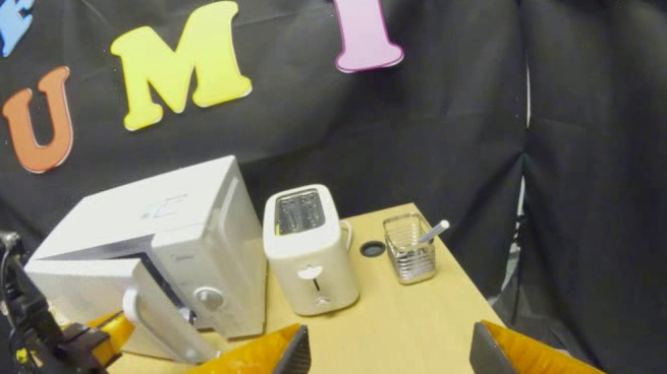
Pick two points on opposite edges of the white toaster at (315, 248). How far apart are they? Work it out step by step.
True size ≈ 12.6 cm
Edges: (268, 261), (346, 241)
Apparent size = √((346 - 268)² + (261 - 241)²) = 81 px
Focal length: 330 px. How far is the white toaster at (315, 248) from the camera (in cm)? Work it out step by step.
Depth = focal length × true size / apparent size = 330 × 12.6 / 81 = 51.3 cm
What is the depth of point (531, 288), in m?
1.160
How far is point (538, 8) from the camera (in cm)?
62.0
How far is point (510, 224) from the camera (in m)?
1.111
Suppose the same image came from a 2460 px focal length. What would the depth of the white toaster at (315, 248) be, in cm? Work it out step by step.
Depth = focal length × true size / apparent size = 2460 × 12.6 / 81 = 382.7 cm
